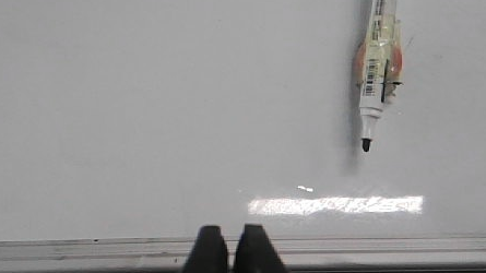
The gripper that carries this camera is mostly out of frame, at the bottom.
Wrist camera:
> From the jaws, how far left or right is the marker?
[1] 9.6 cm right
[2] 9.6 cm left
[1] 9.6 cm right
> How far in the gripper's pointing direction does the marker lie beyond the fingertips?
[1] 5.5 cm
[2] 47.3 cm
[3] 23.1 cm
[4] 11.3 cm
[3] 23.1 cm
